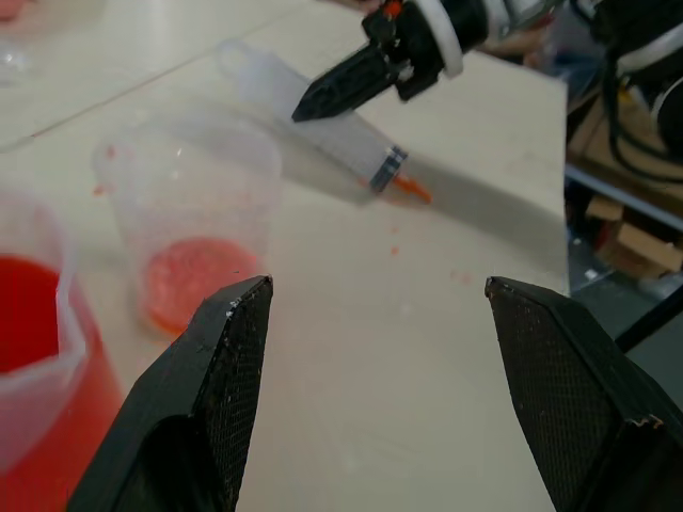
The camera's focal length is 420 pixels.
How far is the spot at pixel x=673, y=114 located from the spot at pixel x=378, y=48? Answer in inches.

approx. 7.6 inches

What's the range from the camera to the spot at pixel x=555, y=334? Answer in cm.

approx. 7.3 centimeters

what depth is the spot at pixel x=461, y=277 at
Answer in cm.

approx. 28.8 centimeters

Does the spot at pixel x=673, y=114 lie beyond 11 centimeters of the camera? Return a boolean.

true

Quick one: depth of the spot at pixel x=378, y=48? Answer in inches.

approx. 10.7 inches

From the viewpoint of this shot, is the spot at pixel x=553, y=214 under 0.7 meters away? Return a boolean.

true

